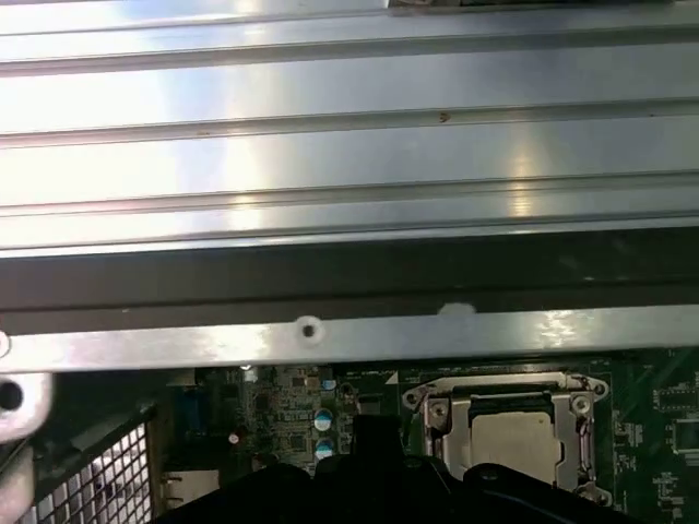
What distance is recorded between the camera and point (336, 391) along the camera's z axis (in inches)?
8.53

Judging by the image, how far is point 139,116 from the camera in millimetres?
238

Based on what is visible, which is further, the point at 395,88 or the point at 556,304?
the point at 395,88

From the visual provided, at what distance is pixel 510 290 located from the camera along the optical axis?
0.07m

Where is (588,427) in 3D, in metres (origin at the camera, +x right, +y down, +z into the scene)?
(0.118, 0.079, 0.210)

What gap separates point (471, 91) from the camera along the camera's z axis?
24.1cm

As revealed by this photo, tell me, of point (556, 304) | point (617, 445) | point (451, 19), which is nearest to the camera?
point (556, 304)

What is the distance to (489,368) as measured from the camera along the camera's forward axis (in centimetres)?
21.5

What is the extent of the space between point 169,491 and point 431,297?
17.9 centimetres

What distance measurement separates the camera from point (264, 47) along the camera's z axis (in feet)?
0.78

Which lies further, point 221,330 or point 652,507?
point 652,507

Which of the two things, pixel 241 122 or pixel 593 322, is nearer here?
pixel 593 322

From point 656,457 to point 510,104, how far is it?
20.0 centimetres

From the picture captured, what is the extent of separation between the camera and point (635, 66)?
9.42 inches

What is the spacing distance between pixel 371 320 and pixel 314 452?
0.17 m

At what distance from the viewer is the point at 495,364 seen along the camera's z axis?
0.21m

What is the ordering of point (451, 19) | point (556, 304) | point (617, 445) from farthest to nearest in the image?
point (451, 19)
point (617, 445)
point (556, 304)

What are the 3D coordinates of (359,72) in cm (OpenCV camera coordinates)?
(0.7, -10.8, 24.0)

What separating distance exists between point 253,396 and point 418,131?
16.8 cm

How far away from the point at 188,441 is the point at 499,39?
26.7cm

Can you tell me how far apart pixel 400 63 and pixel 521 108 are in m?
0.07

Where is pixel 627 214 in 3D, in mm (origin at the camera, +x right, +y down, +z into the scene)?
(158, -29, 242)

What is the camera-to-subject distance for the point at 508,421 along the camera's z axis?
20.8cm
